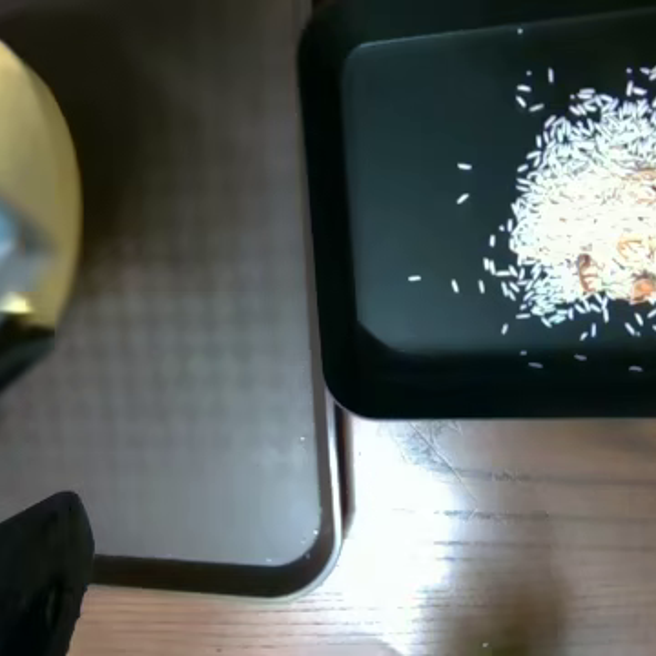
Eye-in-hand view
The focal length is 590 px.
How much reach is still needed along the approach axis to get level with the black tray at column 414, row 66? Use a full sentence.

The axial distance from the jaws to the black tray at column 414, row 66 is 9.2 inches.

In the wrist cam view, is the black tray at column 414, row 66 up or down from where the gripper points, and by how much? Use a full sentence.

From the hand camera's perspective, the black tray at column 414, row 66 is offset from the gripper centerline by 2.6 inches up.

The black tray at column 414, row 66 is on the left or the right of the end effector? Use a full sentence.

The black tray at column 414, row 66 lies to the gripper's right.

